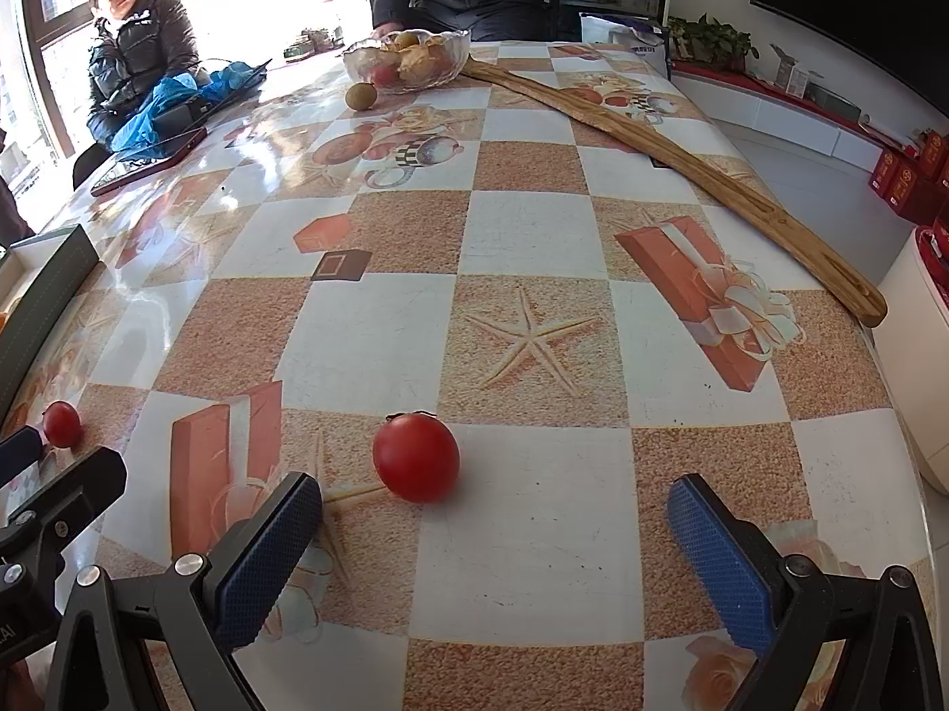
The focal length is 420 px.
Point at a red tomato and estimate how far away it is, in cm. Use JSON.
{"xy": [414, 450], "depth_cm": 10.2}
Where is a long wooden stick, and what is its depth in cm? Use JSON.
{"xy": [801, 249], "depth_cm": 15.9}
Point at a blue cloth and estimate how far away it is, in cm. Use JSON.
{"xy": [234, 75], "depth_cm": 36.6}
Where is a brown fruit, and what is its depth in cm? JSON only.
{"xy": [361, 97], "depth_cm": 28.5}
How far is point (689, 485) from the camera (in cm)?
9.7
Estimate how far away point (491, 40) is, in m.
0.873
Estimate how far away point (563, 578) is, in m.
0.098
